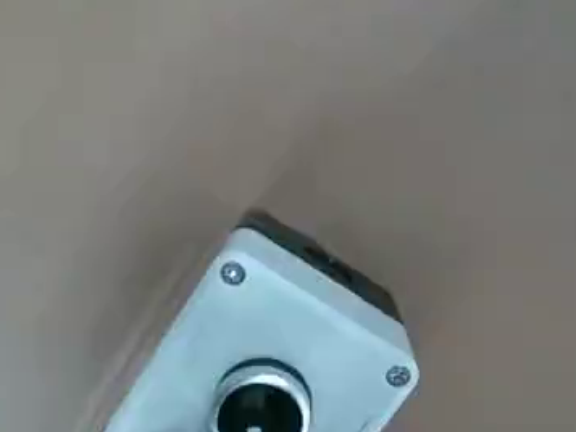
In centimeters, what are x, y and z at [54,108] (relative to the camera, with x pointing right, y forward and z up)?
(-8.6, 23.7, 3.9)

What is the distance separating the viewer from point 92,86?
0.769 feet

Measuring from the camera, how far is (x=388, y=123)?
23.1cm

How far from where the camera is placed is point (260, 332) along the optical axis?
0.180m

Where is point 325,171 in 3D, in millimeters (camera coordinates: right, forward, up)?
(14, 236, 16)

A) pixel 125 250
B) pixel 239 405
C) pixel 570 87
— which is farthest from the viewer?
pixel 125 250

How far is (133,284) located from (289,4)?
0.122 m

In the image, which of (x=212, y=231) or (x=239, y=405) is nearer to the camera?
(x=239, y=405)

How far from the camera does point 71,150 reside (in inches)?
9.42

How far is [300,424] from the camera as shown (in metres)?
0.174

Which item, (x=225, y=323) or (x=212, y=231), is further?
(x=212, y=231)

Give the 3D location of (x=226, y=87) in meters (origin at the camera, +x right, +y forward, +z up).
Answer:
(-0.022, 0.232, 0.047)

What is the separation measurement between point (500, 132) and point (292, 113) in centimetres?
7.7

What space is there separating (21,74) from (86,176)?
43mm

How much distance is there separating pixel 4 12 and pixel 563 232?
22.2 cm

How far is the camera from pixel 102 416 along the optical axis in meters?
0.259

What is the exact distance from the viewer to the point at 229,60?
0.755 ft

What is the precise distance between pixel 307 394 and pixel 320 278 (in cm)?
3.6

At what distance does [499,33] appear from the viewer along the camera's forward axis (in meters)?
0.223

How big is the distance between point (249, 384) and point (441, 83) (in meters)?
0.128

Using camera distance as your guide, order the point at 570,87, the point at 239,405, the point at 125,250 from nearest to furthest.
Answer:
the point at 239,405 < the point at 570,87 < the point at 125,250

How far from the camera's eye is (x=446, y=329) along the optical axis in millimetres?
245
